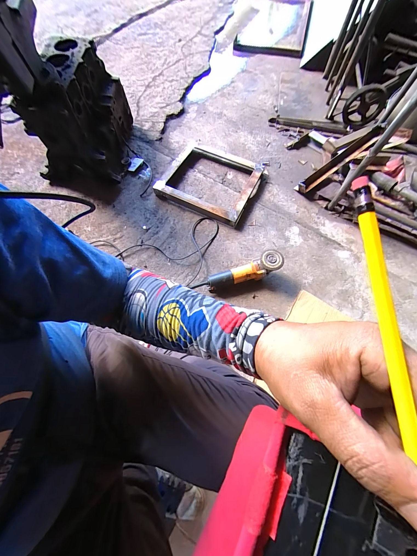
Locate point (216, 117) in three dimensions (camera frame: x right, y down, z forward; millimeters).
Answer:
(48, -945, 1256)

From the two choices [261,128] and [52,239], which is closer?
[52,239]

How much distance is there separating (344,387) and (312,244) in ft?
2.908

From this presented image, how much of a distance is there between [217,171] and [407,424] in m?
1.135

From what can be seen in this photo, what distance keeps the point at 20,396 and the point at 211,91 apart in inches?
75.49

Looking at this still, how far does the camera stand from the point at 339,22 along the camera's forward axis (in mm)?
1316

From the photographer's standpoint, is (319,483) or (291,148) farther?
(291,148)

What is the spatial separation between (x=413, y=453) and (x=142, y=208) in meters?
1.030

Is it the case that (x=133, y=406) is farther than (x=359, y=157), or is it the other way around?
(x=359, y=157)

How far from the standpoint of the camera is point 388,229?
90.4 centimetres

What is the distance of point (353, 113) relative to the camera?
112.7 cm

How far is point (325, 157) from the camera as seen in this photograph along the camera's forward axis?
106.4cm

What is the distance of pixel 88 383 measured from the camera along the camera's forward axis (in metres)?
0.311

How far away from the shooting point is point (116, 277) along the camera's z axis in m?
0.249

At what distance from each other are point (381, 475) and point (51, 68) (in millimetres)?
1223

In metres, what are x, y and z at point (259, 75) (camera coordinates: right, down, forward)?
(0.343, -1.360, 1.427)

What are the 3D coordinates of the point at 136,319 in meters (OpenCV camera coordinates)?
(-0.084, 0.048, 0.247)

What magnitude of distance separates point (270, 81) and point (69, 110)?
1.240m

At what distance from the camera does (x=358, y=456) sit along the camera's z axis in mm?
100

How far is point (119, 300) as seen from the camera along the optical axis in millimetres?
255

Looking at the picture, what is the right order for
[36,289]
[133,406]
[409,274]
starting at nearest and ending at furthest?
[36,289]
[133,406]
[409,274]

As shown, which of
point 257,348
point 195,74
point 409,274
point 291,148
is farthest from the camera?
point 195,74

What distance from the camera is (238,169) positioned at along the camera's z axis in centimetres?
106.5
